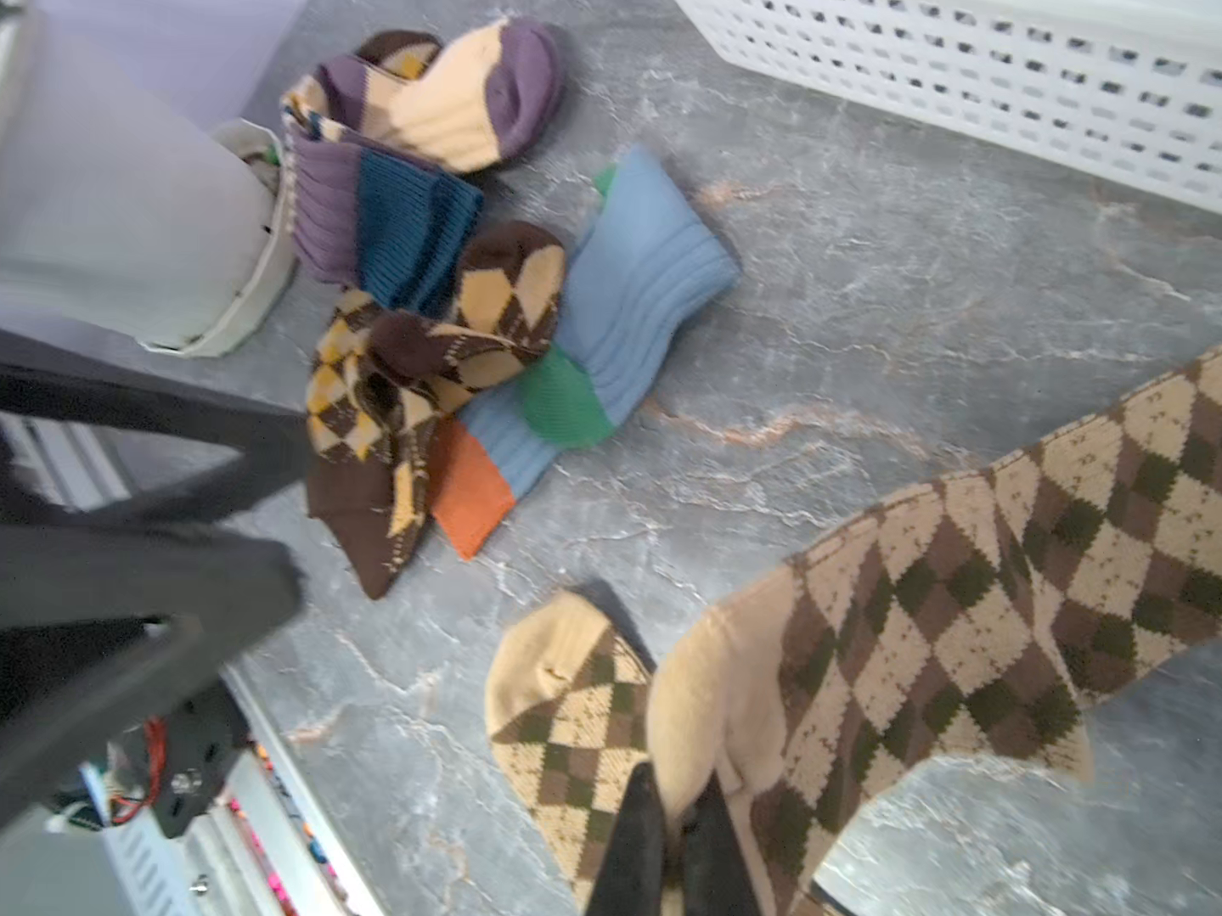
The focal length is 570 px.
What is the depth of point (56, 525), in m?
0.100
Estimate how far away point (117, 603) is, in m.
0.107
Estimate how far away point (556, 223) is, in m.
0.302
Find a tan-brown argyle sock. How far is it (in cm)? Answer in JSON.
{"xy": [402, 368], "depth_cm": 22.4}
